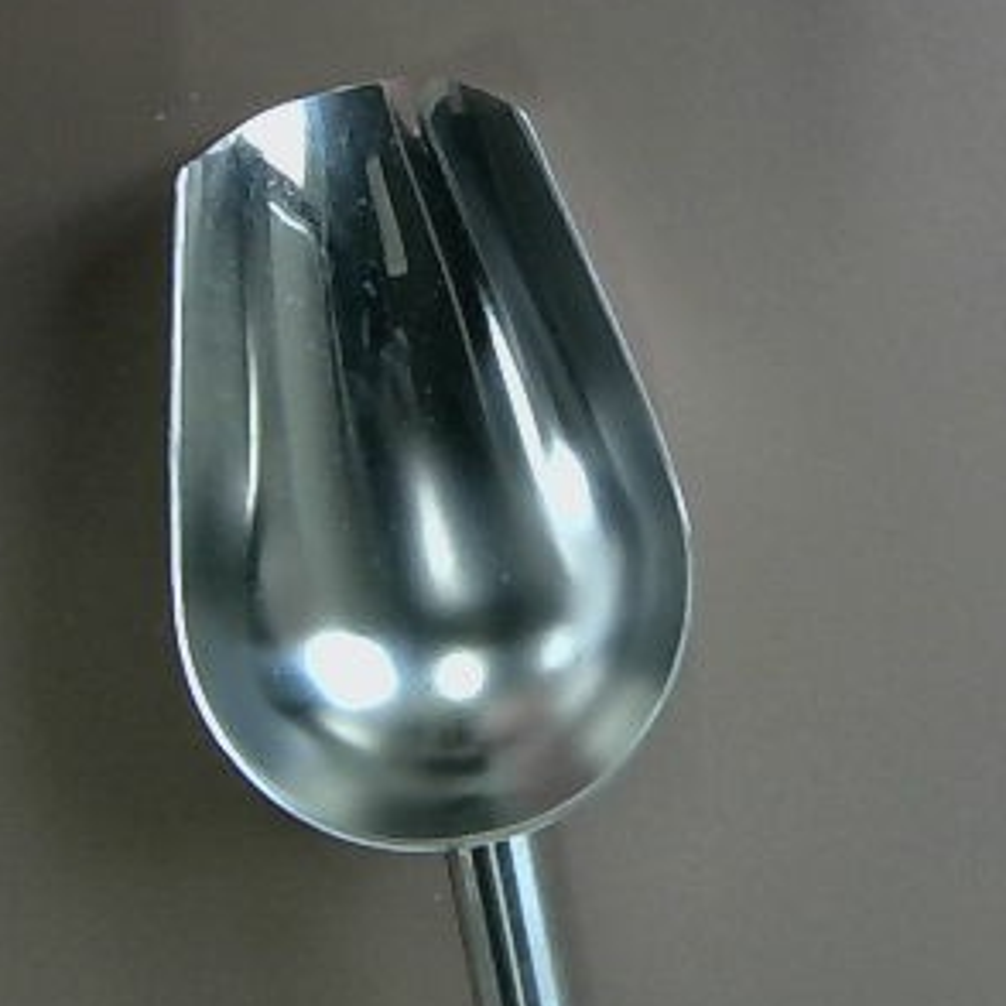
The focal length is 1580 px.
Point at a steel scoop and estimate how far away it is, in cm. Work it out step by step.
Position in the image: (426, 497)
Opposite edges: (176, 593), (686, 593)
Apparent size = 686 − 176 = 510 px
True size ≈ 9.8 cm
Depth = focal length × true size / apparent size = 1580 × 9.8 / 510 = 30.4 cm
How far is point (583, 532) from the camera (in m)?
0.313
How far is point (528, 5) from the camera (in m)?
0.333
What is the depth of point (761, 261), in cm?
33.9
